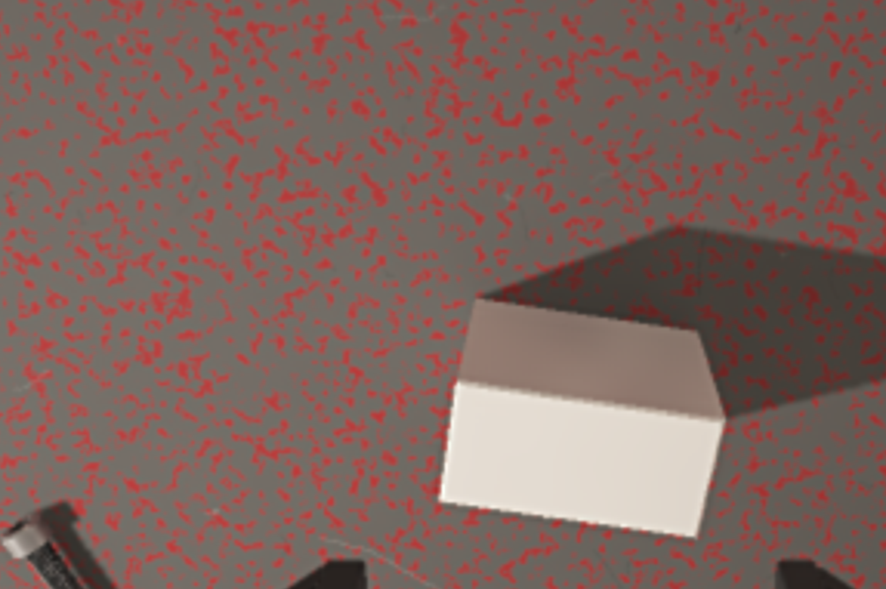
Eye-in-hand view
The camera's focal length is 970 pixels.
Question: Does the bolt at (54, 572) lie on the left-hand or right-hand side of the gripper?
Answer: left

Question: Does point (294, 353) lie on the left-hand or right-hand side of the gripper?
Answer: left

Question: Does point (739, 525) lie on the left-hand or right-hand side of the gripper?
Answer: right

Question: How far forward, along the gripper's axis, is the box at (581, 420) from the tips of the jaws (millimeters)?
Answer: 84 millimeters

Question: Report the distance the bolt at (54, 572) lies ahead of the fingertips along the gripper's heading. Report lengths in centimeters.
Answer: 12.8 centimeters

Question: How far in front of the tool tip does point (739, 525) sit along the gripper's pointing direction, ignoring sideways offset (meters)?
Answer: 0.137 meters

